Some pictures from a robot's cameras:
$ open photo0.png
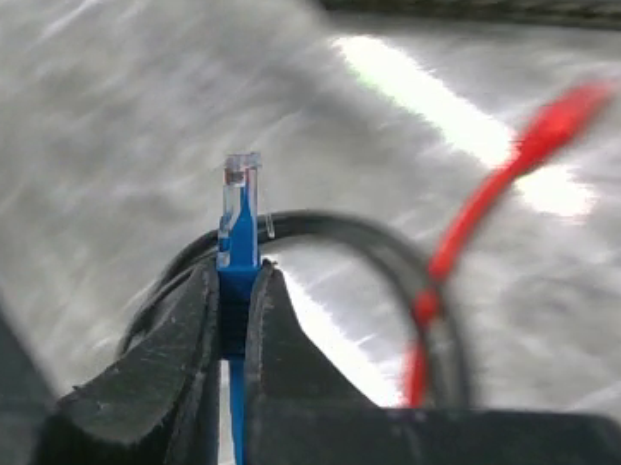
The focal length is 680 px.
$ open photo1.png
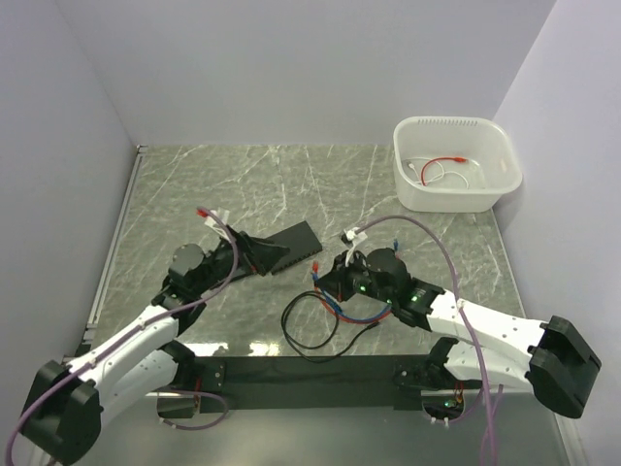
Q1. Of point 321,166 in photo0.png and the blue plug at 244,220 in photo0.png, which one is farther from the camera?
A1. For the blue plug at 244,220 in photo0.png versus point 321,166 in photo0.png, the deeper object is point 321,166 in photo0.png.

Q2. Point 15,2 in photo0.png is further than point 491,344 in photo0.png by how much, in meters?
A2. How much farther point 15,2 in photo0.png is than point 491,344 in photo0.png from the camera: 0.131 m.

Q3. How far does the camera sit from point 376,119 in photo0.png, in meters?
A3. Point 376,119 in photo0.png appears at a camera distance of 0.283 m.

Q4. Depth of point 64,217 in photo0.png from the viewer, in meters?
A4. Point 64,217 in photo0.png is at a depth of 0.339 m.

